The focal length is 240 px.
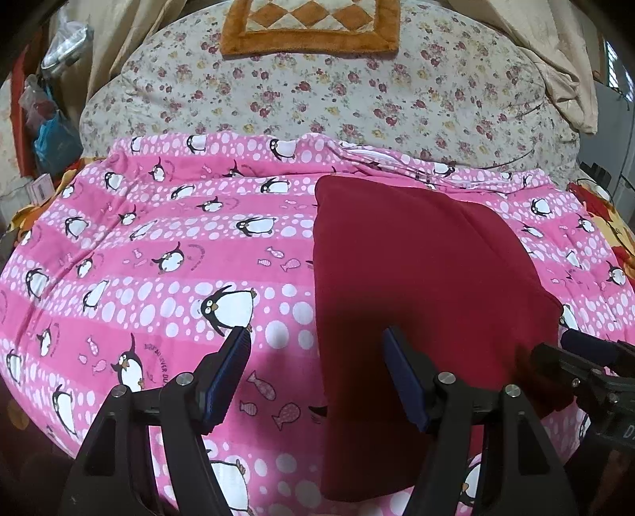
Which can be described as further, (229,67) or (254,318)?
(229,67)

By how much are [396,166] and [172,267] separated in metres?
0.40

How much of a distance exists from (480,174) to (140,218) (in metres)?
0.69

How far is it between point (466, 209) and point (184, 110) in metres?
0.61

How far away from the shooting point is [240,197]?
38.5cm

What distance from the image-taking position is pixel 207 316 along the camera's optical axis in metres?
0.20

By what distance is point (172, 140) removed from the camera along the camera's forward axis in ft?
1.36

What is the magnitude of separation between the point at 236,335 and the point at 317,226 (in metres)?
0.12

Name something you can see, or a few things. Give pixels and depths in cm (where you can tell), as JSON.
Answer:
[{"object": "floral quilt", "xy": [357, 87], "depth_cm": 42.0}, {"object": "dark red garment", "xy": [417, 270], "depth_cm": 15.2}, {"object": "pink penguin blanket", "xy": [158, 258], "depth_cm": 25.5}, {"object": "orange checked cushion", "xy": [310, 24]}]

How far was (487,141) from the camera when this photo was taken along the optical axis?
41.5cm

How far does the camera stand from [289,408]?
0.483 ft

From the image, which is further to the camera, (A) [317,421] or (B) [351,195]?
(B) [351,195]

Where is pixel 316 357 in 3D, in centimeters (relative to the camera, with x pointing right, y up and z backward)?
(-0.1, -6.8, -17.4)

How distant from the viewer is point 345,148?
417 mm

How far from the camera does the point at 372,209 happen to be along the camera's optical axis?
0.19m

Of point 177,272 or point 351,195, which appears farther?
point 177,272

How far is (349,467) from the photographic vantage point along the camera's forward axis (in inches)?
3.86

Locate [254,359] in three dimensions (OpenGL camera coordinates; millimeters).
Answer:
(-47, -70, -170)
